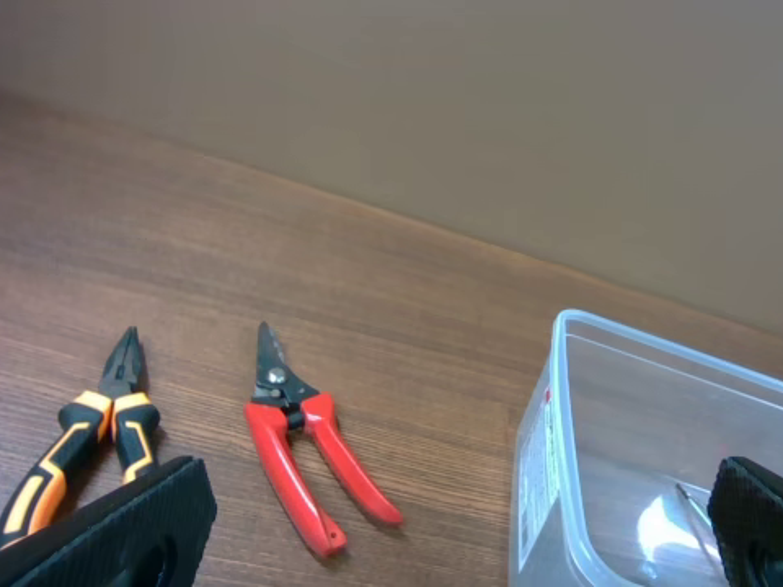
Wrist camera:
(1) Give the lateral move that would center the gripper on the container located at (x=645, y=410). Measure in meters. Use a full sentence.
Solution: The off-center distance of the container located at (x=645, y=410) from the gripper centerline is 0.118 meters to the right.
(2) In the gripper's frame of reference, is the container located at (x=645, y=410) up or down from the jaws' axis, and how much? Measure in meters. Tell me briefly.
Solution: Go 0.150 meters down.
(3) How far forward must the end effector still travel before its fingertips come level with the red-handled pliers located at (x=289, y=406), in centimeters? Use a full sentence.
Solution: Moving straight along its axis, the tool tip reaches the level of the red-handled pliers located at (x=289, y=406) after 17.8 centimeters.
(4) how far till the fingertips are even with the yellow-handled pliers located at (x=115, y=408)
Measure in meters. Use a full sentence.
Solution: Only counting the approach direction, the yellow-handled pliers located at (x=115, y=408) is forward of the fingertip plane by 0.138 meters.
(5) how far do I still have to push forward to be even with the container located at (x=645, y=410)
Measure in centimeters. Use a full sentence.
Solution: Depth-wise, along the approach, the container located at (x=645, y=410) lies in front of the fingers by 21.0 centimeters.
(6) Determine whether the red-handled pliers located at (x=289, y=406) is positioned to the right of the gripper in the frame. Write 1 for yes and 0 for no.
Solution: 0
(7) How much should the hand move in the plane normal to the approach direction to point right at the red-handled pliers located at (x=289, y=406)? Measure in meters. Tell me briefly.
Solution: You'd move 0.103 meters to the left and 0.122 meters down.
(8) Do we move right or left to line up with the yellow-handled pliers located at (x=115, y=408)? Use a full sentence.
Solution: To line up with the yellow-handled pliers located at (x=115, y=408), the gripper must shift left.
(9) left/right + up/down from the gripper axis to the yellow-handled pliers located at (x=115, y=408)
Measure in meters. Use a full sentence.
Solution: It's 0.174 meters to the left and 0.093 meters down in the gripper's frame.
